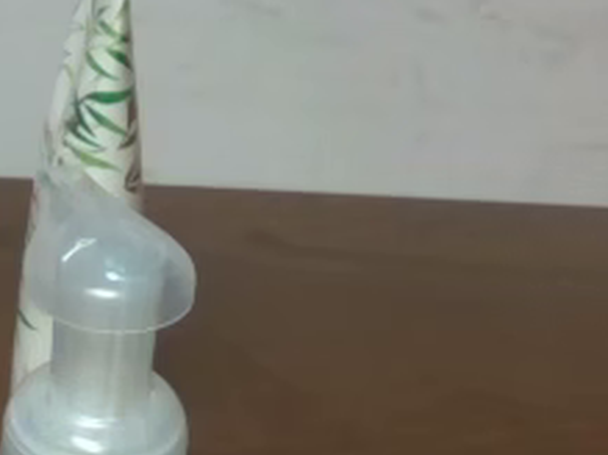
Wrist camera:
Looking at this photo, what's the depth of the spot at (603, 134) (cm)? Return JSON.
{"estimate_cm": 68.9}

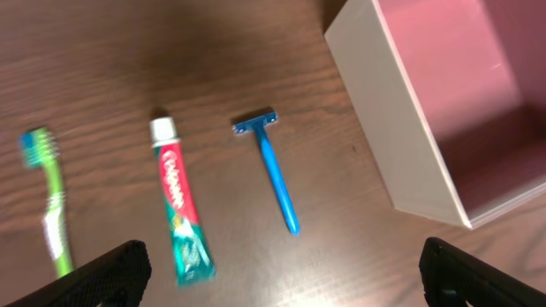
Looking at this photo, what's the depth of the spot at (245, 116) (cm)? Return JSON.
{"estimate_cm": 26.8}

